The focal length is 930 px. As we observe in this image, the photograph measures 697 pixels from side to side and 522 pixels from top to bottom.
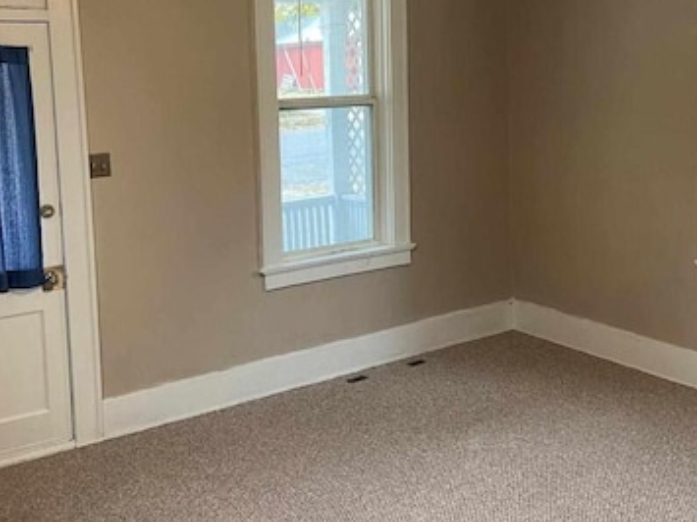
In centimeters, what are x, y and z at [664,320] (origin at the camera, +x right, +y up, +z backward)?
(152, -29, -442)

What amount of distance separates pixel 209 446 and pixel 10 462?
0.77 metres

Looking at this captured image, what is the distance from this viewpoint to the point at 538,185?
4993 millimetres

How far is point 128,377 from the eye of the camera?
13.6 feet

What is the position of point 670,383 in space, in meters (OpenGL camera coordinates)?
(1.52, -0.58, -4.37)

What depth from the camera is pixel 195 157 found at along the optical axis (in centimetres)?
414

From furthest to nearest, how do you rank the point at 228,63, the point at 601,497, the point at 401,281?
the point at 401,281 → the point at 228,63 → the point at 601,497

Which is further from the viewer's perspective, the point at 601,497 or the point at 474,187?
the point at 474,187

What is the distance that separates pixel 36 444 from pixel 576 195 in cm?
279

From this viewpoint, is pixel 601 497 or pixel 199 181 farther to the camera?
pixel 199 181

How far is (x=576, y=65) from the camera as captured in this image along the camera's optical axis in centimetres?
461

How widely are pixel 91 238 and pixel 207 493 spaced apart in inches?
45.7

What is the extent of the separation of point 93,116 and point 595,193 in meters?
2.44

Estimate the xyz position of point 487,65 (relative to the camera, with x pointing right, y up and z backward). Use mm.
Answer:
(757, 1060, -4951)

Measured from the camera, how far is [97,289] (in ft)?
13.2

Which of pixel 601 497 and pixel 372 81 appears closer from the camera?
pixel 601 497

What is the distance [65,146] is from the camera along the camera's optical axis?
3.81m

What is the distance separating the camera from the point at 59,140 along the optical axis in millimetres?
3788

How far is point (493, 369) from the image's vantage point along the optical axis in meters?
4.68

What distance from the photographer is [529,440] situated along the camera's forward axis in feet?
12.6

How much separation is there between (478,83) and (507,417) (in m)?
1.84

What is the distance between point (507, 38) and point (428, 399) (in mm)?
2024

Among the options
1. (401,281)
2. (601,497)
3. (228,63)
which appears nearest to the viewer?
(601,497)
